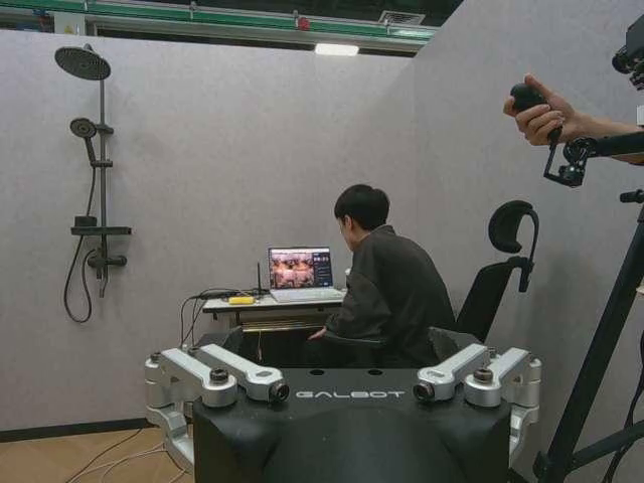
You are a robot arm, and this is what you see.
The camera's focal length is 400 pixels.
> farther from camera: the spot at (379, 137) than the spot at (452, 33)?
Yes
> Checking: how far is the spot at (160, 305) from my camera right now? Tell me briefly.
The spot at (160, 305) sits about 7.3 ft away.
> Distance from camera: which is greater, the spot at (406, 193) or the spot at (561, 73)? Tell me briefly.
The spot at (406, 193) sits farther back.
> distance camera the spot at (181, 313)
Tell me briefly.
The camera is 7.3 ft from the spot at (181, 313).
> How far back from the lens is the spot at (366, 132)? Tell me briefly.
I'd say 8.0 ft.
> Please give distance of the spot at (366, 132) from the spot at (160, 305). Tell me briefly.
About 5.2 ft apart.
